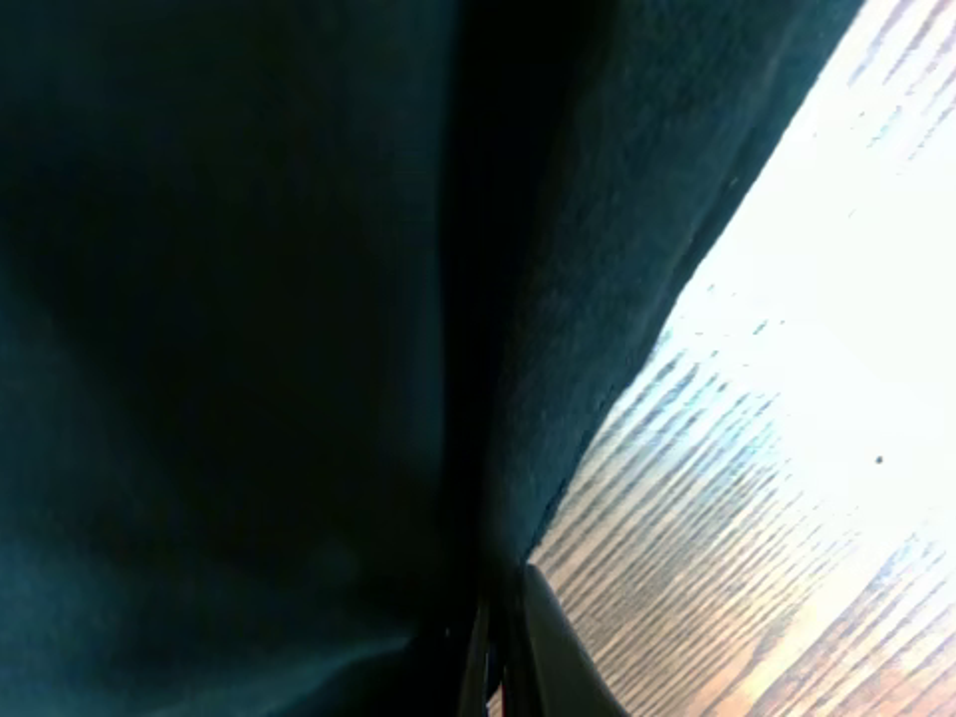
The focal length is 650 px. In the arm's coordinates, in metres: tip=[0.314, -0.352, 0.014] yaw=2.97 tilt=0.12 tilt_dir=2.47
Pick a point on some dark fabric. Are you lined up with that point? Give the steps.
Dark fabric: at (287, 239)
Spot straight below the gripper: (487, 541)
Gap right in the image ≈ -0.026 m
Gap up in the image ≈ 0.048 m
Image right, in the arm's axes = (cos(yaw), sin(yaw)) = (cos(2.97), sin(2.97)) = (-0.985, 0.171)
Image up, in the arm's axes = (-sin(yaw), cos(yaw)) = (-0.171, -0.985)
Move = gap right × image right + gap up × image up = -0.026 × (-0.985, 0.171) + 0.048 × (-0.171, -0.985) = (0.017, -0.052) m
New position = tip + move = (0.314, -0.352) + (0.017, -0.052) = (0.331, -0.404) m
Length of the move = √(0.017² + (-0.052)²) = 0.055 m
Lined up (within 0.02 m)? 0.055 ≥ 0.02, so no
